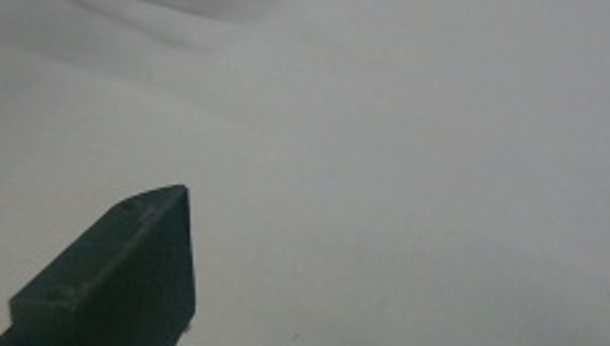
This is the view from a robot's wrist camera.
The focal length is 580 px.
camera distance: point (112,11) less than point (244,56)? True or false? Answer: false
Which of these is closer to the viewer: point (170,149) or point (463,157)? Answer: point (463,157)
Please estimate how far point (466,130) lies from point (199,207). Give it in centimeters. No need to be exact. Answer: 11 cm
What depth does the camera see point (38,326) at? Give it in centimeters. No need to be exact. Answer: 6 cm
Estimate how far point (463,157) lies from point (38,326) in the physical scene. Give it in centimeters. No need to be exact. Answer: 17 cm
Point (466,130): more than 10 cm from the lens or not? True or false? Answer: true
